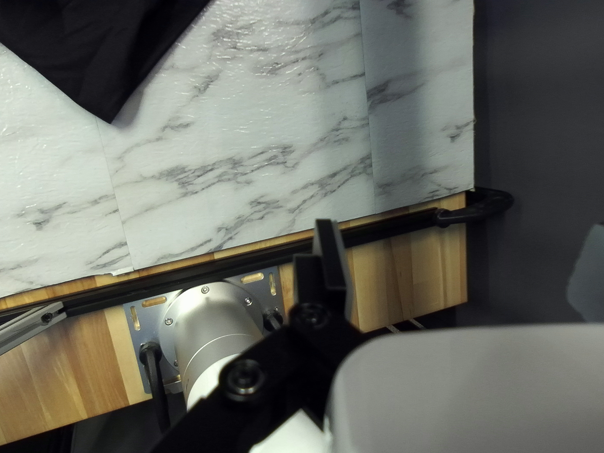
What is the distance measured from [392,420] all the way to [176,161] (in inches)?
17.41

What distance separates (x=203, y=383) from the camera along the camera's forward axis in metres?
0.368

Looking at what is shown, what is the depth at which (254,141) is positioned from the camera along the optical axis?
498mm

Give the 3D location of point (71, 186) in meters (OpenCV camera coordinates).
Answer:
(-0.236, -0.042, 0.438)

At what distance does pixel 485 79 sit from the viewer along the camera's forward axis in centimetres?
62.0

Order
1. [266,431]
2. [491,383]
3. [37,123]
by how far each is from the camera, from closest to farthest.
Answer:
[491,383]
[266,431]
[37,123]

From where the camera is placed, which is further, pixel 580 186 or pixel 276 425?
pixel 580 186

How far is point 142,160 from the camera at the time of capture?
1.505ft

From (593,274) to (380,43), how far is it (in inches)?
17.49

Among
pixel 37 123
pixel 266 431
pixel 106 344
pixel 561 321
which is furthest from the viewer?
pixel 561 321

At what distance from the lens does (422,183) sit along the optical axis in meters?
0.593

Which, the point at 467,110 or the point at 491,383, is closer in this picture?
the point at 491,383

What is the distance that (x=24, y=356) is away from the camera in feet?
1.528

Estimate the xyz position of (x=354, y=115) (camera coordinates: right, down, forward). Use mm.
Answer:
(62, -133, 535)

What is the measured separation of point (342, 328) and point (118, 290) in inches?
17.07

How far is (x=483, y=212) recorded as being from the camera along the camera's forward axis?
23.81 inches

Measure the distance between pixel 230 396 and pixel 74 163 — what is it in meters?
0.418

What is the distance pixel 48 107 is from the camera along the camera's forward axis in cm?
41.5

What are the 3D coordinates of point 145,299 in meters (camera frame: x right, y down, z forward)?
(-0.179, 0.084, 0.495)

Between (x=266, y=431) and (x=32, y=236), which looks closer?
(x=266, y=431)

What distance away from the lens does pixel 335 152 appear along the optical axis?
53.8 centimetres

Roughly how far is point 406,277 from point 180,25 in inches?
16.84

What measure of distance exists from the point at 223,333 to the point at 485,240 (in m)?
0.476
